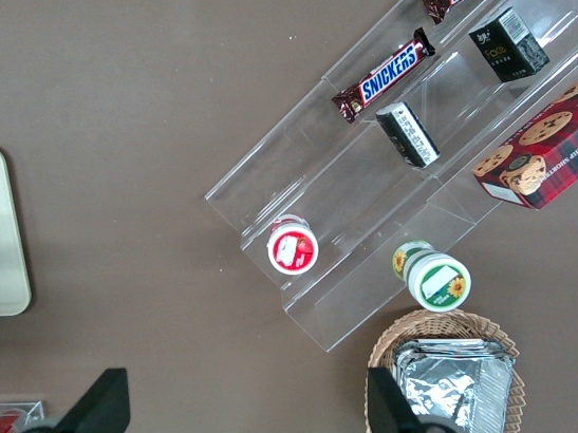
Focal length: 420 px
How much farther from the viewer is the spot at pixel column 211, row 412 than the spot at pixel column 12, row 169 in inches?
3.4
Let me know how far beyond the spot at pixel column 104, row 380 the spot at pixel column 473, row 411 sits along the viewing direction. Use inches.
17.8
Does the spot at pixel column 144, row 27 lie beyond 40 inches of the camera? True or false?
false
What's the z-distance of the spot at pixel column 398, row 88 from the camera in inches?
21.6
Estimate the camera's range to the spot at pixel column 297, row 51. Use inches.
21.7
